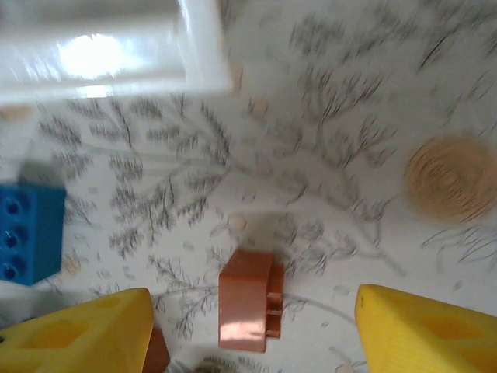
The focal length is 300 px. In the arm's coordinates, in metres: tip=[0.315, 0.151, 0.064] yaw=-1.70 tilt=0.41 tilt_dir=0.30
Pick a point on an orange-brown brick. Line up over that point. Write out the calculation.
Orange-brown brick: pixel (247, 310)
Where the gripper would land: (266, 270)
Error right in the picture: about -0.006 m
Error up in the picture: about -0.014 m
Picture right, in the arm's axes = (cos(yaw), sin(yaw)) = (cos(-1.70), sin(-1.70)) = (-0.129, -0.992)
Picture up, in the arm's axes = (-sin(yaw), cos(yaw)) = (0.992, -0.129)
Move = error right * picture right + error up * picture up = -0.006 * (-0.129, -0.992) + (-0.014) * (0.992, -0.129) = (-0.013, 0.008) m
Goal = tip + move = (0.315, 0.151) + (-0.013, 0.008) = (0.302, 0.159) m
Length of the move = sqrt((-0.013)^2 + 0.008^2) = 0.015 m
Lined up before moving (within 0.02 m)? 0.015 < 0.02, so yes
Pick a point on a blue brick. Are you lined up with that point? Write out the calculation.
Blue brick: pixel (28, 233)
Where the gripper would land: (266, 270)
Error right in the picture: about -0.114 m
Error up in the picture: about 0.011 m
Picture right, in the arm's axes = (cos(yaw), sin(yaw)) = (cos(-1.70), sin(-1.70)) = (-0.129, -0.992)
Picture up, in the arm's axes = (-sin(yaw), cos(yaw)) = (0.992, -0.129)
Move = error right * picture right + error up * picture up = -0.114 * (-0.129, -0.992) + 0.011 * (0.992, -0.129) = (0.026, 0.112) m
Goal = tip + move = (0.315, 0.151) + (0.026, 0.112) = (0.341, 0.263) m
Length of the move = sqrt(0.026^2 + 0.112^2) = 0.115 m
Lined up (within 0.02 m)? 0.115 >= 0.02, so no
